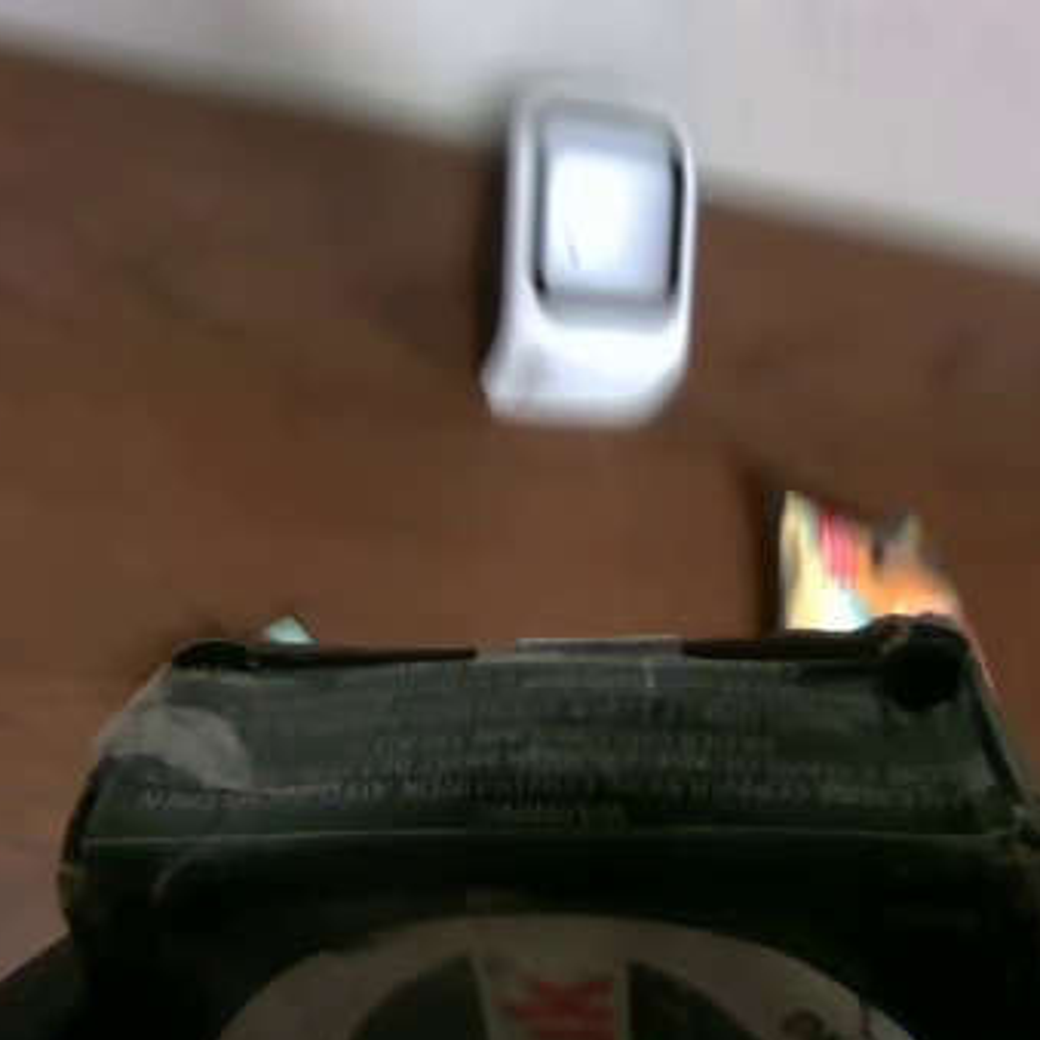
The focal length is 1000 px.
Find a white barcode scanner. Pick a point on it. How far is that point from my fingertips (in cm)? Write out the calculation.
Where the fingertips would meet: pixel (562, 906), depth ~ 9.5 cm
White barcode scanner: pixel (587, 354), depth ~ 44.0 cm
Ahead = object depth - fingertip depth = 44.0 - 9.5 = 34.5 cm
Right of the fingertips ~ 0.7 cm
Down from the fingertips ~ -12.2 cm
Total distance = sqrt(ahead**2 + right**2 + down**2) = sqrt(34.5**2 + 0.7**2 + (-12.2)**2) = 36.6 cm
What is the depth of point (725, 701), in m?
0.07
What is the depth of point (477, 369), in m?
0.48
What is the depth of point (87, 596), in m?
0.40
